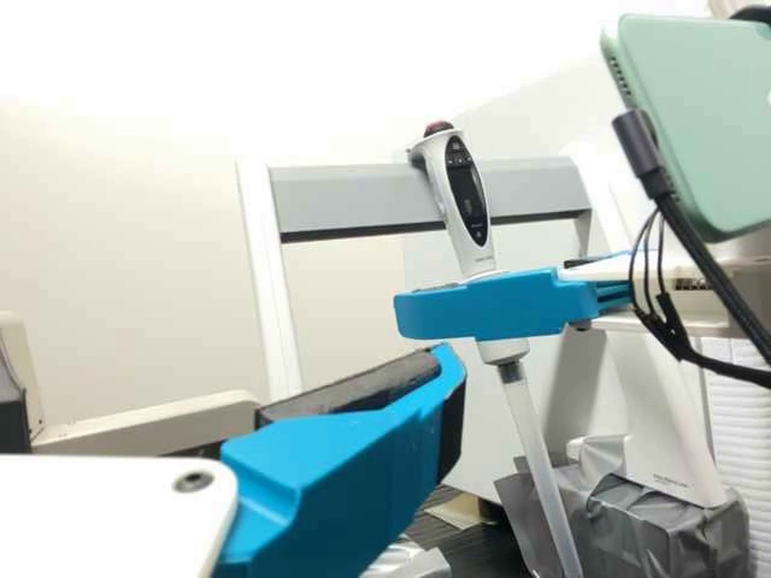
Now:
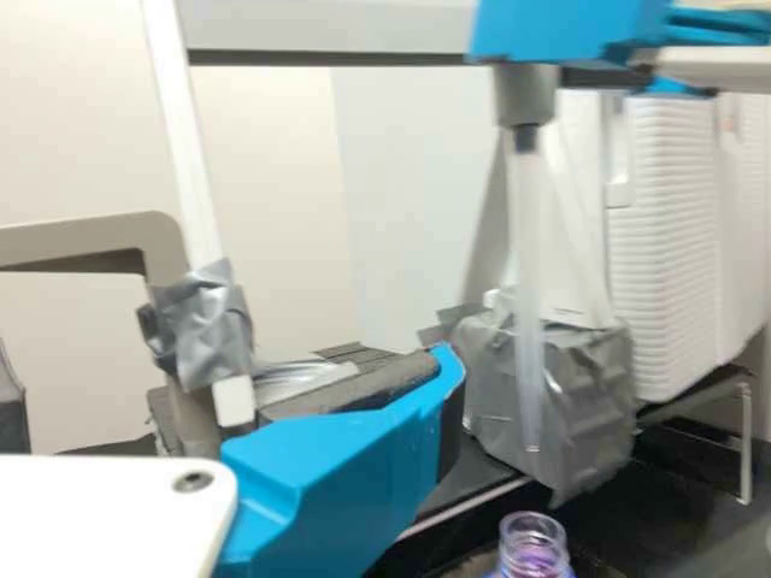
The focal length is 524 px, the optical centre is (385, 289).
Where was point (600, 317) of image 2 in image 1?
[709, 494]
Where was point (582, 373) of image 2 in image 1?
[694, 559]
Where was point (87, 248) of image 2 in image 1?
[181, 443]
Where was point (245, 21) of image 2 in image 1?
[333, 202]
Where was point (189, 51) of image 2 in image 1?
[282, 233]
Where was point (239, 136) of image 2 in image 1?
[304, 254]
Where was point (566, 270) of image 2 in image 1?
[665, 434]
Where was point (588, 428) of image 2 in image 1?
out of view
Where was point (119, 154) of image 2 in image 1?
[195, 277]
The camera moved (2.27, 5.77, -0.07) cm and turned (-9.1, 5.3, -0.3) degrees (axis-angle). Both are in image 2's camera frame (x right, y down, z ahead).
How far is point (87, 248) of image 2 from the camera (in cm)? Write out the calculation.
In image 1: (181, 443)
Lens distortion: small
Corrected for the turn = (181, 443) rotated by (9.1, -5.3, 0.3) degrees = (130, 359)
Parallax in y = 359 - 248 = 111 px
Pixels from centre = 359 - 289 = 70 px
Depth = (focal length * move down - pixels from centre * move ahead) / parallax = (524 * 5.77 - 70 * (-0.07)) / 111 = (3023.48 - (-4.9)) / 111 = 3028.38 / 111 = 27.3 cm
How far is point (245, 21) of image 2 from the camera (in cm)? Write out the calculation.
In image 1: (333, 202)
Lens distortion: small
Corrected for the turn = (333, 202) rotated by (9.1, -5.3, 0.3) degrees = (281, 111)
Parallax in y = 111 - 21 = 90 px
Pixels from centre = 111 - 289 = -178 px
Depth = (focal length * move down - pixels from centre * move ahead) / parallax = (524 * 5.77 - (-178) * (-0.07)) / 90 = (3023.48 - 12.46) / 90 = 3011.02 / 90 = 33.5 cm
